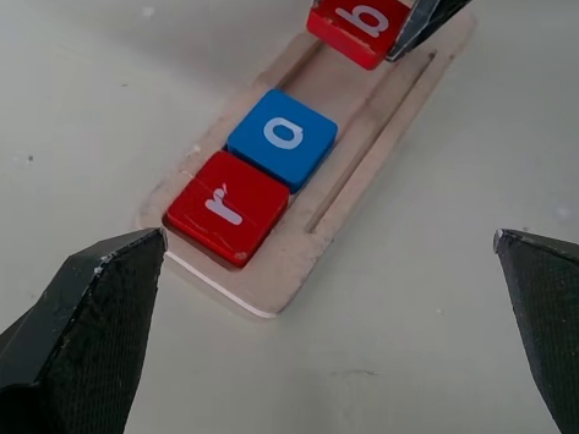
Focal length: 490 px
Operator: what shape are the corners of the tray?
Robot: rounded
Operator: Estimate how far from the lens the wooden tray at (351, 170) is.
Robot: 17.6 centimetres
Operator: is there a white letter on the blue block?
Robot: yes, the blue block has a white letter on it.
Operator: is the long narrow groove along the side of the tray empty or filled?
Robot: the narrow groove is empty.
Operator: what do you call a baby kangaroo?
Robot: a joey
